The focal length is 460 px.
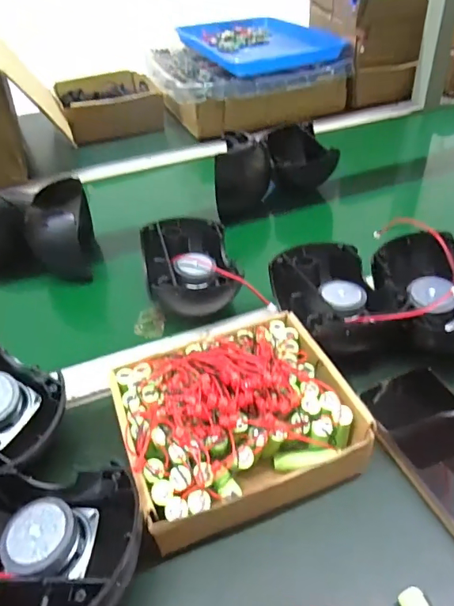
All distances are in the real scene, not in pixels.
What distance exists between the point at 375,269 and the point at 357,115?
0.594m

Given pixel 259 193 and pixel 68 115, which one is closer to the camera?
pixel 259 193

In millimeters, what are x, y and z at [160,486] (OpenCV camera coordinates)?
(-42, 118, 297)

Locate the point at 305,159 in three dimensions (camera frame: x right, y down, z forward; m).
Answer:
(0.119, -0.217, 0.698)

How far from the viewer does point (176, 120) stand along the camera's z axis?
0.911 meters

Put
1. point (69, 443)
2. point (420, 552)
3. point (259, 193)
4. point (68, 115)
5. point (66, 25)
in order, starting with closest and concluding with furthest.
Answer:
point (420, 552) → point (69, 443) → point (259, 193) → point (68, 115) → point (66, 25)

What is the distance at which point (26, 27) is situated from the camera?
51.77 inches

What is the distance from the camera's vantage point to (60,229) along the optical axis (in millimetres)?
496

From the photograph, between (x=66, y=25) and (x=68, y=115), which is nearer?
(x=68, y=115)

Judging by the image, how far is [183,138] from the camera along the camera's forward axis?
93.0 centimetres

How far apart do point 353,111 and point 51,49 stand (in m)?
0.965

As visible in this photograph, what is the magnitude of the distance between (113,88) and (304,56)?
40.1 cm

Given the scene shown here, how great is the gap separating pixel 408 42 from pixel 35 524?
0.942 meters

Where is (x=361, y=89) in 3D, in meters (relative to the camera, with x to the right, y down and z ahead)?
(0.256, -0.408, 0.884)

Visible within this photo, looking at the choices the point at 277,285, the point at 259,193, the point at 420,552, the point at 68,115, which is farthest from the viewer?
the point at 68,115

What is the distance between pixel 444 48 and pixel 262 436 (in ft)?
2.765

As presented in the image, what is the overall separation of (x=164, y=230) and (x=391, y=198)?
0.678 m

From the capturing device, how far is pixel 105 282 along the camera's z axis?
64.9 centimetres

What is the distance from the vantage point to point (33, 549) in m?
0.273

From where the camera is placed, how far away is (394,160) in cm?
95.9

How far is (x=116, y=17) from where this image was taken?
1.390m

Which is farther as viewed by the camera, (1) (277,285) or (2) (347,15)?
(2) (347,15)

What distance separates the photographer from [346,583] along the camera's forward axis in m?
0.299
